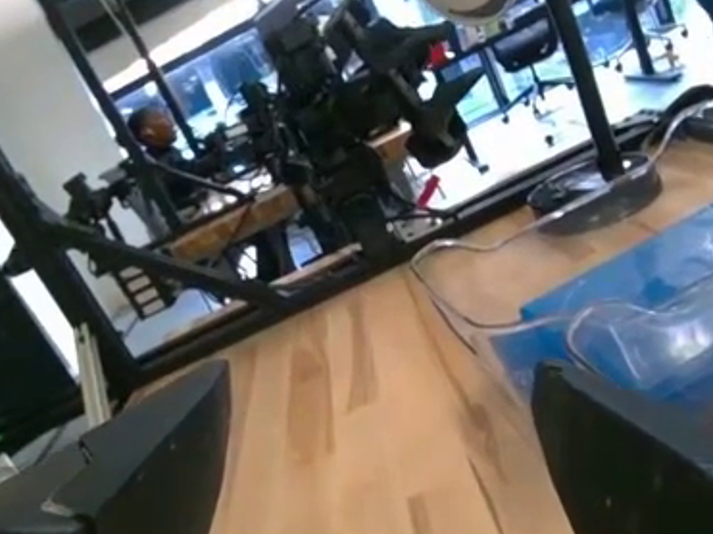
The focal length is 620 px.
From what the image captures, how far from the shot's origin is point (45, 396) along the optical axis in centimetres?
82.7

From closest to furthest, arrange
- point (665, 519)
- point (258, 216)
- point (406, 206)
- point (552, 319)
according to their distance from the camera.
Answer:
point (665, 519)
point (552, 319)
point (406, 206)
point (258, 216)

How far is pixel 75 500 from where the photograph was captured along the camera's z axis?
5.9 centimetres

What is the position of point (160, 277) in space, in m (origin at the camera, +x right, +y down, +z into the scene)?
(-0.237, 0.013, 0.754)

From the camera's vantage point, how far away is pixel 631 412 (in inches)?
3.39

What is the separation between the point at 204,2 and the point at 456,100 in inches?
141.65

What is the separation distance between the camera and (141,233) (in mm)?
1987

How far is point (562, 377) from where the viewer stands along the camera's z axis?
0.341 feet

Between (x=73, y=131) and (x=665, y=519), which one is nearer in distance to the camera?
(x=665, y=519)

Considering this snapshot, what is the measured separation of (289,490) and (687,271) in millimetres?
293

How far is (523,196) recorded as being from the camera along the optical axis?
0.743 meters

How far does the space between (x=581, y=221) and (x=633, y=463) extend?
0.560 metres

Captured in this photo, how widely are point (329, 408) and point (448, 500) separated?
0.176 metres

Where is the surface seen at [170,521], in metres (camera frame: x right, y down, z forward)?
(-0.022, 0.031, 0.074)

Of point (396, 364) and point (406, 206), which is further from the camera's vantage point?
point (406, 206)

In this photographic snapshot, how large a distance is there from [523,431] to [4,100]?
245.1cm

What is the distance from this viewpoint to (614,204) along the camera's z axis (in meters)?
0.602

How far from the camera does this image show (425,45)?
568 mm

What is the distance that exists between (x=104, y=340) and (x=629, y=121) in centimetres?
68.6

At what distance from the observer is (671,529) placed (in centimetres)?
7.5

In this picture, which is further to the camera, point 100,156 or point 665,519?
point 100,156

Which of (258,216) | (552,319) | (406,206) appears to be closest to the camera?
(552,319)

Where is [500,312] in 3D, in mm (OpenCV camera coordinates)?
(121, 38, 534)
